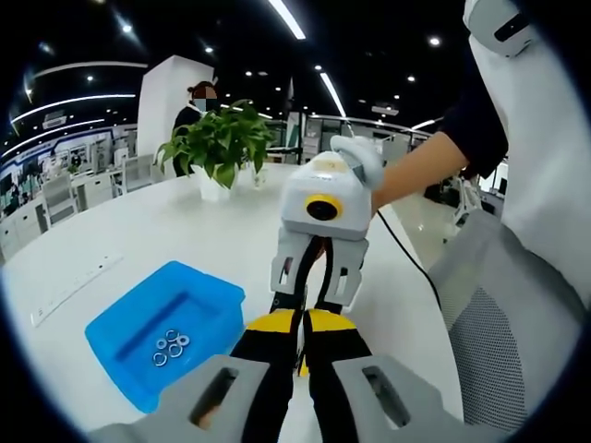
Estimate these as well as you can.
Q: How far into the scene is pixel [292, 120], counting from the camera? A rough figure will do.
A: 185 cm
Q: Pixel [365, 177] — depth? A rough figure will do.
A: 15 cm
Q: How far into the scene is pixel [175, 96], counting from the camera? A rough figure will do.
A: 216 cm
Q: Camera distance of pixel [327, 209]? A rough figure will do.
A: 14 cm
